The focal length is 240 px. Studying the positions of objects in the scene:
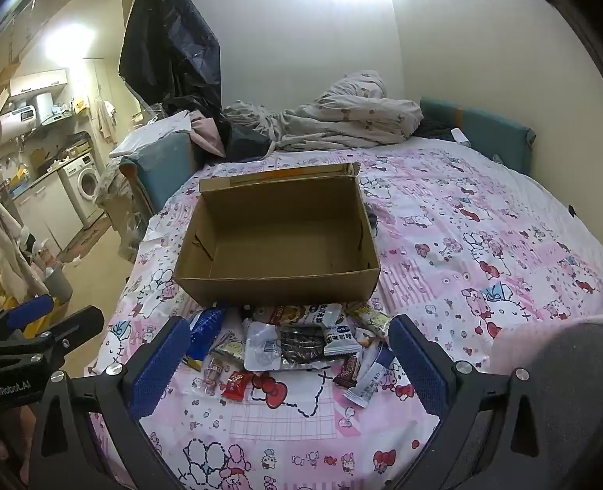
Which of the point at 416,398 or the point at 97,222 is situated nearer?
the point at 416,398

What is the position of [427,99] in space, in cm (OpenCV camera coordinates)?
(83.0, -94.4, 119.7)

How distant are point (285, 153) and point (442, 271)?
92.7cm

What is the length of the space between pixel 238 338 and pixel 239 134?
96.1 centimetres

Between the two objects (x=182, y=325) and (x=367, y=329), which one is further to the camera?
(x=367, y=329)

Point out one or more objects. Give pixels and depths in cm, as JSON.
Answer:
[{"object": "white packet", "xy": [339, 335], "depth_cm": 28.2}, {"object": "blue packet", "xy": [206, 333], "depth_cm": 30.2}, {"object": "pink cartoon-print sheet", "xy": [476, 239], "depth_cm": 40.7}, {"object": "small red candy", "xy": [235, 386], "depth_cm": 25.2}, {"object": "silver-and-dark pouch", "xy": [284, 347], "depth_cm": 27.9}, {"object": "empty cardboard box", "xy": [276, 290], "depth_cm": 31.4}]

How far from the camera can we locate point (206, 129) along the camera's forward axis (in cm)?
101.2

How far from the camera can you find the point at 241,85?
57.69 inches

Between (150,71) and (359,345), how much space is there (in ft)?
5.386

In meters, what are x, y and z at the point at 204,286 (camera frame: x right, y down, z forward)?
(-0.135, 0.057, 0.315)

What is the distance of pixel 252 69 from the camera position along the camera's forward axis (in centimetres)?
140.3

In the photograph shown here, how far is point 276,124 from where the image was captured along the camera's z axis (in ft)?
4.118

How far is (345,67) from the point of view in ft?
4.636

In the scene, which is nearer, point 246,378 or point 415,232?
point 246,378

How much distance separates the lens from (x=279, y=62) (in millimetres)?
1382

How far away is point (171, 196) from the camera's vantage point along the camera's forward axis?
750mm

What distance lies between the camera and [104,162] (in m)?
2.181

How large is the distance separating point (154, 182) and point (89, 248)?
1.809 meters
